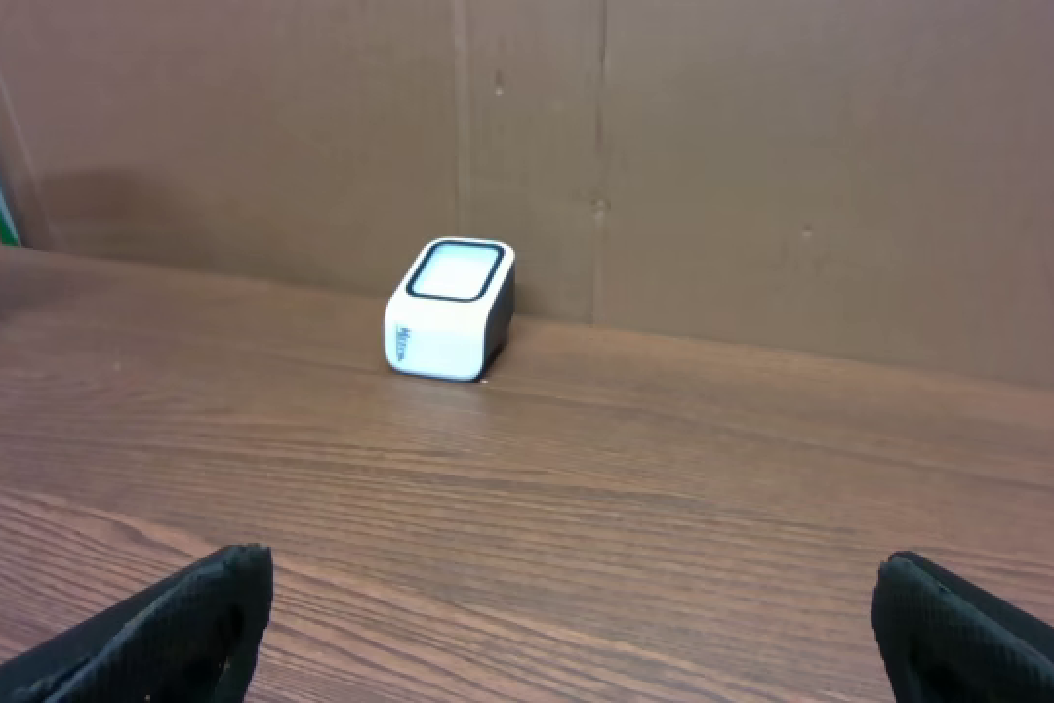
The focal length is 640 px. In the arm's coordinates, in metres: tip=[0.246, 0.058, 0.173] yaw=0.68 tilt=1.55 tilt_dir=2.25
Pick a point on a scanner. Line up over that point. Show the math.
Scanner: at (453, 309)
Going straight down, the gripper lands: below the image
Error right in the image: about -0.095 m
Error up in the image: about 0.409 m
Image right, in the arm's axes = (cos(yaw), sin(yaw)) = (cos(0.68), sin(0.68)) = (0.778, 0.629)
Image up, in the arm's axes = (-sin(yaw), cos(yaw)) = (-0.629, 0.778)
Move = error right * image right + error up * image up = -0.095 * (0.778, 0.629) + 0.409 * (-0.629, 0.778) = (-0.331, 0.258) m
New position = tip + move = (0.246, 0.058) + (-0.331, 0.258) = (-0.085, 0.316) m
Length of the move = sqrt((-0.331)^2 + 0.258^2) = 0.420 m
Lined up to begin with (within 0.02 m)? 0.420 >= 0.02, so no
